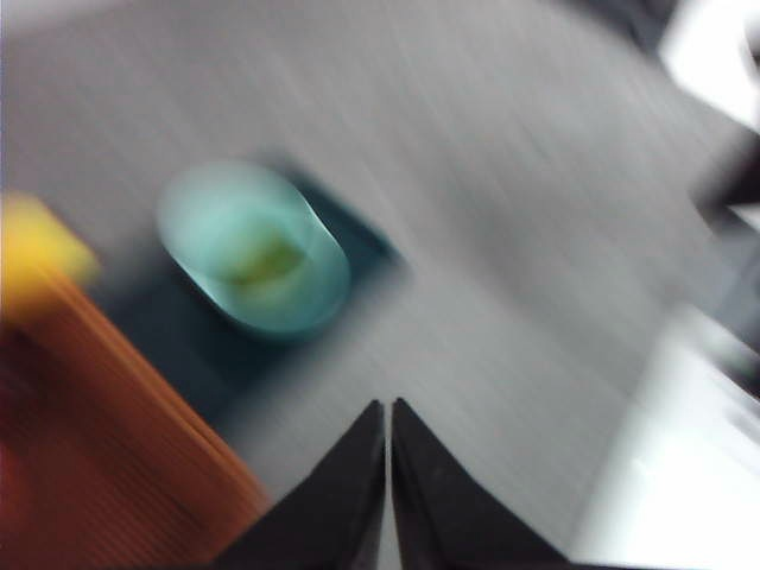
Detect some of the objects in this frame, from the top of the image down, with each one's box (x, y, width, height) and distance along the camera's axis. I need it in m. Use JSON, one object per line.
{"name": "dark green tray", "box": [91, 160, 307, 268], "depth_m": 0.423}
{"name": "white object", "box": [570, 310, 190, 260], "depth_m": 0.444}

